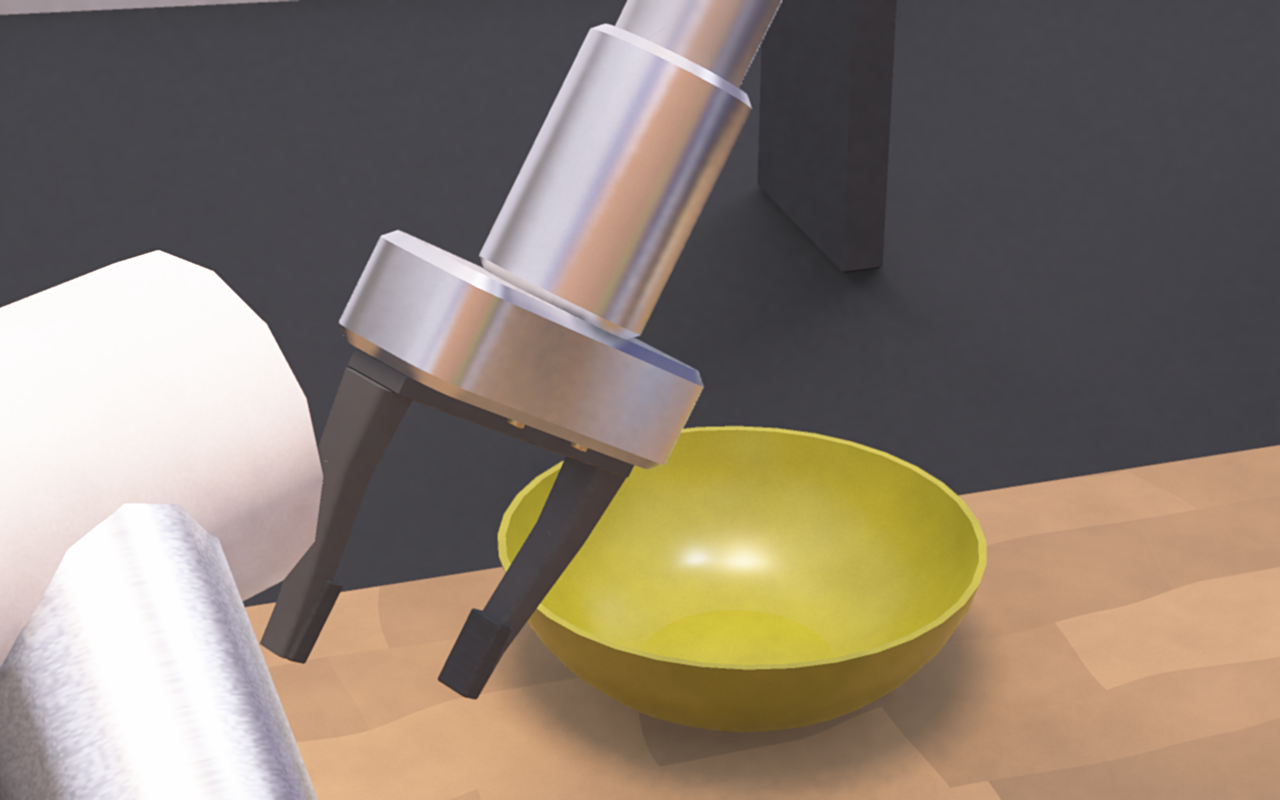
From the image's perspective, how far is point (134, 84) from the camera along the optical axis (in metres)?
3.933

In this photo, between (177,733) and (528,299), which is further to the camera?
(528,299)

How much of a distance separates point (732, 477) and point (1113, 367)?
2.044 m

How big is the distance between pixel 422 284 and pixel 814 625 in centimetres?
41.4

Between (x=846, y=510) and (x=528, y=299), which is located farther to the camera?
(x=846, y=510)

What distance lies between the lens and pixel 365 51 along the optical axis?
13.346ft

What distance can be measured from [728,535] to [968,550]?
11.7 cm

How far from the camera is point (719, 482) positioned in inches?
44.92

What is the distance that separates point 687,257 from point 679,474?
2.263 meters

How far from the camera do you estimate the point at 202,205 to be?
138.95 inches

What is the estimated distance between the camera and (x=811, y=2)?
130.83 inches

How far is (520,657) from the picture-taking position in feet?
3.575

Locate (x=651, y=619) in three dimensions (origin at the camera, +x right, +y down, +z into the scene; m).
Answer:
(0.005, 0.090, 1.107)

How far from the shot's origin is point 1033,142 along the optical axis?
375.4 centimetres

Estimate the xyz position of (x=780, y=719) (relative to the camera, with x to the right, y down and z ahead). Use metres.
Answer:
(0.052, 0.118, 1.000)

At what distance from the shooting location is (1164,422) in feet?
9.833

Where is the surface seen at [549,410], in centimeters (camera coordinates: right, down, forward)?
(-2.6, 0.3, 76.5)

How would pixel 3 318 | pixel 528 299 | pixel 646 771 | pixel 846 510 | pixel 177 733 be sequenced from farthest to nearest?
pixel 846 510
pixel 646 771
pixel 528 299
pixel 3 318
pixel 177 733

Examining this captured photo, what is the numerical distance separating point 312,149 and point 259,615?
2644mm

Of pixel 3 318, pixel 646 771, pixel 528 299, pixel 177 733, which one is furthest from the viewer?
pixel 646 771

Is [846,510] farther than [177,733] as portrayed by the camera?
Yes

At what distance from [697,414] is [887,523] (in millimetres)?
1890

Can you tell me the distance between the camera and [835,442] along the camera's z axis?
1130 millimetres
